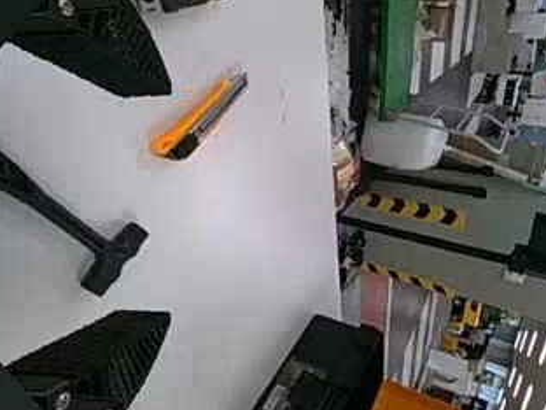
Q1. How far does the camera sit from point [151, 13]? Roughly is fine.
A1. 33cm

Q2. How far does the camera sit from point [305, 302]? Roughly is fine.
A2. 75cm

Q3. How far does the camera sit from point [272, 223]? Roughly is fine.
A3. 59cm

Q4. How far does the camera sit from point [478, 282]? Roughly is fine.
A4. 260cm

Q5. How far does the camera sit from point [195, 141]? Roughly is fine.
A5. 40cm

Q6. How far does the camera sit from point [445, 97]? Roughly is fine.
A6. 464cm

